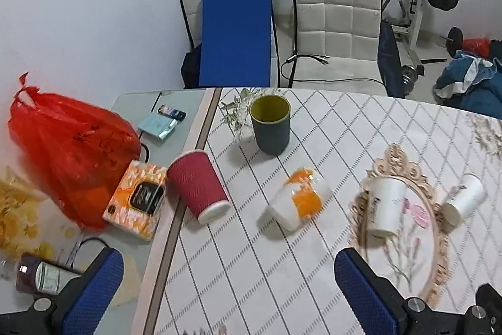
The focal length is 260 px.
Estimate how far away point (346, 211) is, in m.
0.416
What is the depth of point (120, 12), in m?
0.638
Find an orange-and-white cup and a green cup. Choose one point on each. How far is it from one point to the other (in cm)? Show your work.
Orange-and-white cup: pixel (301, 198), depth ≈ 37.5 cm
Green cup: pixel (271, 112), depth ≈ 46.1 cm
Difference across the image ≈ 15.2 cm
Depth difference = 46.1 - 37.5 = 8.6 cm
Distance = sqrt(difference across the image^2 + depth difference^2) = sqrt(15.2^2 + 8.6^2) = 17.5 cm
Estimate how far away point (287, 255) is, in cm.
40.1
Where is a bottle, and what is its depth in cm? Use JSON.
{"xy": [36, 276], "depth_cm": 29.4}
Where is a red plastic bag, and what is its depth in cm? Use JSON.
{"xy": [81, 148], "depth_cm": 43.2}
